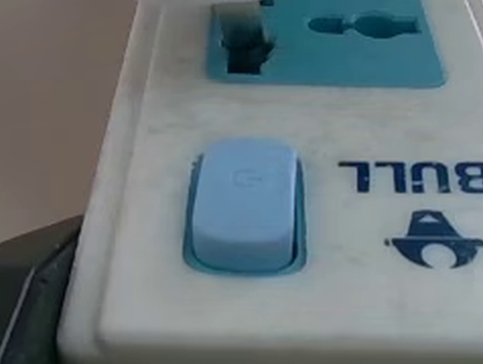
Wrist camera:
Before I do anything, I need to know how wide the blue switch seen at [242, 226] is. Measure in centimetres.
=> 1.1
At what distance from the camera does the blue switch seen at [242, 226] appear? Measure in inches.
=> 3.3
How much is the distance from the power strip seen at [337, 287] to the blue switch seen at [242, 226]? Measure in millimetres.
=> 12
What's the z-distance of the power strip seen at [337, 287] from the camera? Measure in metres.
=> 0.081
